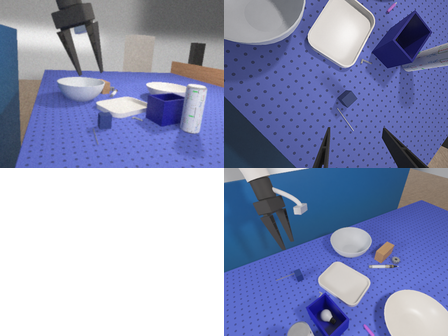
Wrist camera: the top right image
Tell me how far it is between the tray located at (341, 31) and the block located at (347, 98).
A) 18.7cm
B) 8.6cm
A
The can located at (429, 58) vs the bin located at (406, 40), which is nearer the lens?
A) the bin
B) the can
B
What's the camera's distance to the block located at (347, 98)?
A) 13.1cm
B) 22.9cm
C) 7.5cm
B
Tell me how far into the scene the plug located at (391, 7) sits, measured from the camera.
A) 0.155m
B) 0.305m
B
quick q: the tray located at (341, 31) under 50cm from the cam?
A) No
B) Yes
B
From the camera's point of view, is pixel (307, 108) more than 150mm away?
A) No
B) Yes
B
